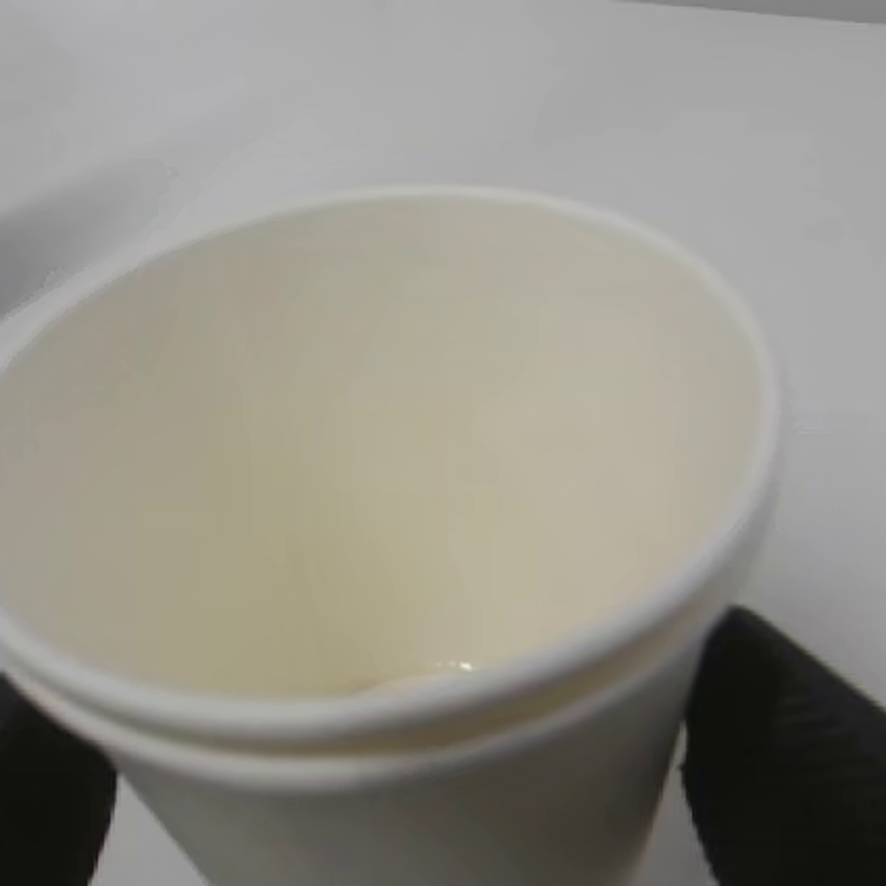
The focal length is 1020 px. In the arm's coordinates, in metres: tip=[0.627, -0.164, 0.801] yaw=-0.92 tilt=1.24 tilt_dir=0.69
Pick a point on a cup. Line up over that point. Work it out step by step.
Cup: at (365, 524)
Spot straight below the gripper: (425, 835)
Error right in the picture ≈ -0.004 m
Error up in the picture ≈ 0.024 m
Picture right, in the arm's axes = (cos(yaw), sin(yaw)) = (cos(-0.92), sin(-0.92)) = (0.606, -0.796)
Picture up, in the arm's axes = (-sin(yaw), cos(yaw)) = (0.796, 0.606)
Move = error right · picture right + error up · picture up = -0.004 · (0.606, -0.796) + 0.024 · (0.796, 0.606) = (0.017, 0.018) m
Goal = tip + move = (0.627, -0.164) + (0.017, 0.018) = (0.644, -0.146) m
Length of the move = √(0.017² + 0.018²) = 0.025 m
Lined up already (within 0.02 m)? 0.025 ≥ 0.02, so no
